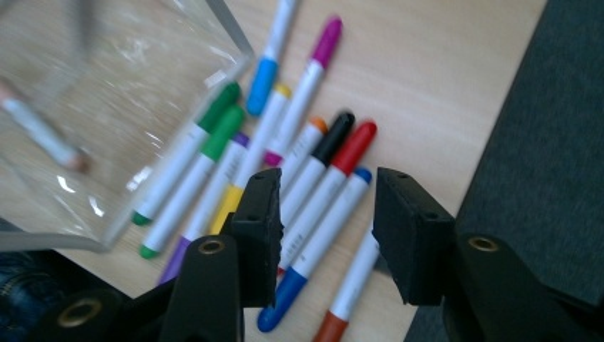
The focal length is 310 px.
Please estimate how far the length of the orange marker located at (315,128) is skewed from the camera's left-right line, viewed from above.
around 56°
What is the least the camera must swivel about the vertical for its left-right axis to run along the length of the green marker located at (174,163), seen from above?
around 57°
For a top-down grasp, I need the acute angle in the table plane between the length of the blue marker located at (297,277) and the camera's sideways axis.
around 56°
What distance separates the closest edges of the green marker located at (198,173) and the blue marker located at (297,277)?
around 3 inches
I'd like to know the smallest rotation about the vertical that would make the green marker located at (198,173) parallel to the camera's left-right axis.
around 59°
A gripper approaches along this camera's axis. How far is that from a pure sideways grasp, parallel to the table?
around 78°
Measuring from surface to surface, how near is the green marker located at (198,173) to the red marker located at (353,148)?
around 3 inches
